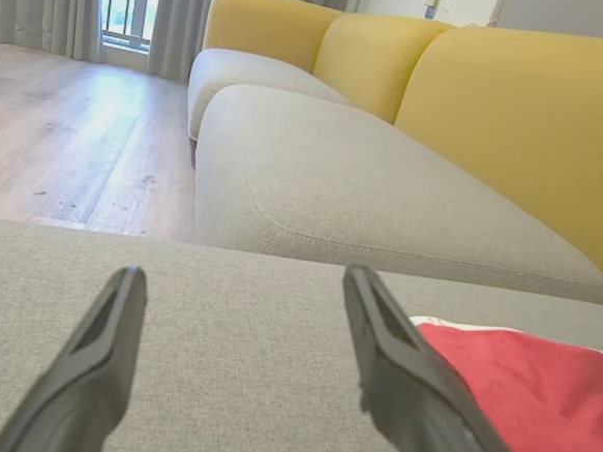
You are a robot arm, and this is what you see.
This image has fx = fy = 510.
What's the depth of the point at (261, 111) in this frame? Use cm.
about 116.9 centimeters
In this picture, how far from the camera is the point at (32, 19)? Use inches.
about 127.2 inches
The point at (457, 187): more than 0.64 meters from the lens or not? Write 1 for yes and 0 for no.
1
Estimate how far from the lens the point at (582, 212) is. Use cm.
about 91.5 centimeters
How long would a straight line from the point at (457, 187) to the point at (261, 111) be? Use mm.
about 482 millimeters
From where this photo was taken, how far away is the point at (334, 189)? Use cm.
about 72.3 centimeters
